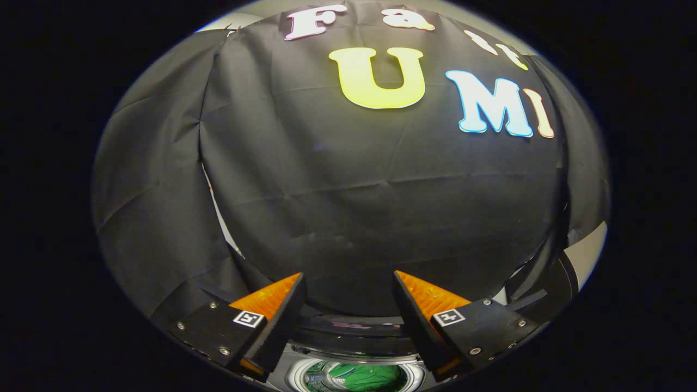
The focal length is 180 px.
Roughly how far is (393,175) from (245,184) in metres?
0.480

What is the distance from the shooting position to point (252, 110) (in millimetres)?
423

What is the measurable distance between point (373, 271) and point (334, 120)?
0.660m

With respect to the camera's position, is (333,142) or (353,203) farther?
(353,203)

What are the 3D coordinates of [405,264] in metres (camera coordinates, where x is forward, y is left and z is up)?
(0.683, -0.217, -0.292)

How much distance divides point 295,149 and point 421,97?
1.504ft

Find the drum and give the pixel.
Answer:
(297, 375)

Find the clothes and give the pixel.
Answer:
[375, 377]

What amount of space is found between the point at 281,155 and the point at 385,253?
545 mm

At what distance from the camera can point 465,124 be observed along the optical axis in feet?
1.552

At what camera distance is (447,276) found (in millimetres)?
700

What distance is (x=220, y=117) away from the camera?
1.287 feet

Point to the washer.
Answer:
[354,348]

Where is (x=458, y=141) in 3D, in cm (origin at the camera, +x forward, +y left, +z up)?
(50.1, -35.9, 24.4)

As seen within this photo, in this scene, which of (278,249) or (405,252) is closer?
(278,249)

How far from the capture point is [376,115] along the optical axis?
1.628ft

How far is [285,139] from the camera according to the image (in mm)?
488

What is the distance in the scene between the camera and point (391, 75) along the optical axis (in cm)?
43.6

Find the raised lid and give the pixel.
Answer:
(348, 326)

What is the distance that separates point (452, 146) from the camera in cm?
51.2
